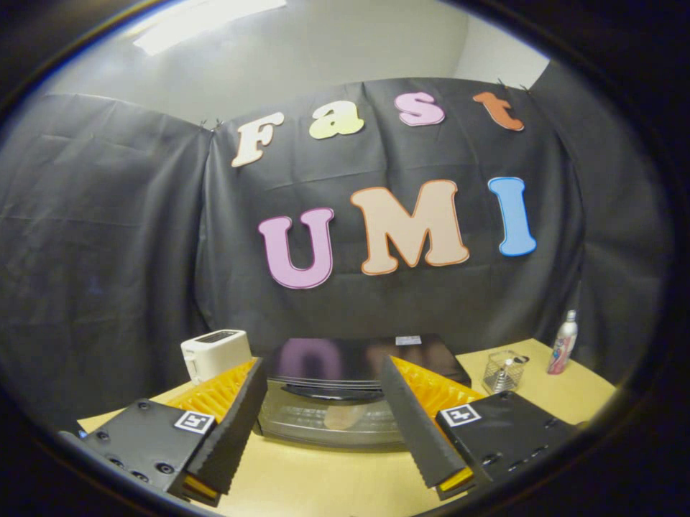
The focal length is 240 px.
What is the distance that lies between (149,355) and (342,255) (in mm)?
840

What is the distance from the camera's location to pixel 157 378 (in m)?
0.556

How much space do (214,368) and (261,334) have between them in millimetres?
352

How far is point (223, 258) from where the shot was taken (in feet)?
2.848

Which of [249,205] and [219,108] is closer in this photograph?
[249,205]

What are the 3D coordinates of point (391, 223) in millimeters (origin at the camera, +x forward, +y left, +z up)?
(716, -145, 124)

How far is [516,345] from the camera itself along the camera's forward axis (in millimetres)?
595

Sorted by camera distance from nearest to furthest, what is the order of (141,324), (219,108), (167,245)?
(141,324) < (167,245) < (219,108)

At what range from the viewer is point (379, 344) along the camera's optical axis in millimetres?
405

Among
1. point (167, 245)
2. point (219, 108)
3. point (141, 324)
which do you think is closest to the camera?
point (141, 324)

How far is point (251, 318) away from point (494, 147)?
1.200 m

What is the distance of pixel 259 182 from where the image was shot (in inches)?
34.17

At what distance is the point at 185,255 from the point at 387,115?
1.049 metres

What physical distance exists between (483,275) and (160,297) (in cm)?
114.5

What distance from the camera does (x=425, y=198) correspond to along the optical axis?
0.695m

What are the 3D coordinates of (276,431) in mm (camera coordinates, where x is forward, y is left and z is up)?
(284, 110, -343)

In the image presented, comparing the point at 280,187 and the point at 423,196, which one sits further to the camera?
the point at 280,187

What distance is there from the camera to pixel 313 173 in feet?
2.641

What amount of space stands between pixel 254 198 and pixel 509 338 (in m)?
1.124

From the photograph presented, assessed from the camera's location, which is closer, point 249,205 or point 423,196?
point 423,196

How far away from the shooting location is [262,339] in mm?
821

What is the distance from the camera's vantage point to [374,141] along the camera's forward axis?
0.754m

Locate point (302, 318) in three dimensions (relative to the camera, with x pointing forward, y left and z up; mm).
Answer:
(785, 144, -239)
